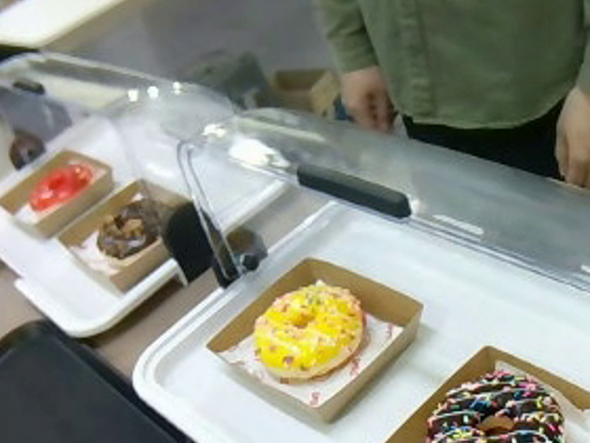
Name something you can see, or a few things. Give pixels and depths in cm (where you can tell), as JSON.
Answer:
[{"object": "dark sprinkled donut", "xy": [494, 429], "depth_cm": 47.4}, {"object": "raised clear lid", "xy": [540, 243]}, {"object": "brown cardboard holder", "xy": [380, 363], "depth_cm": 58.3}]

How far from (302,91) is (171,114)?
2.389 meters

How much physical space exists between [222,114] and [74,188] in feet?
1.135

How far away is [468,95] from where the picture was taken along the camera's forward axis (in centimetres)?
81.7

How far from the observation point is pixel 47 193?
38.51 inches

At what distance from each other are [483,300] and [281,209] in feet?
0.818

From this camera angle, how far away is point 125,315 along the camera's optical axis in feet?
2.441

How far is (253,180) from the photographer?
0.695m

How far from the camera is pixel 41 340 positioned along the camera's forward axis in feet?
2.575

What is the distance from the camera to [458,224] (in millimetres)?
426

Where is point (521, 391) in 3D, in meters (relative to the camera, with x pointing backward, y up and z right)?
(-0.490, -0.114, 0.153)

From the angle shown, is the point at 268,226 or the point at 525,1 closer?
the point at 525,1

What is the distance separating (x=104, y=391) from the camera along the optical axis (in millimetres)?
687

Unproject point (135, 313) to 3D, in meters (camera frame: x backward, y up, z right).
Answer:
(-0.772, -0.091, -0.165)

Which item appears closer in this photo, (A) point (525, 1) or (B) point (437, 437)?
(B) point (437, 437)

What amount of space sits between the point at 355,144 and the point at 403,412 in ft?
0.668

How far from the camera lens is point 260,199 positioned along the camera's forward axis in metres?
0.713

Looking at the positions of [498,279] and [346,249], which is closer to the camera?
[498,279]
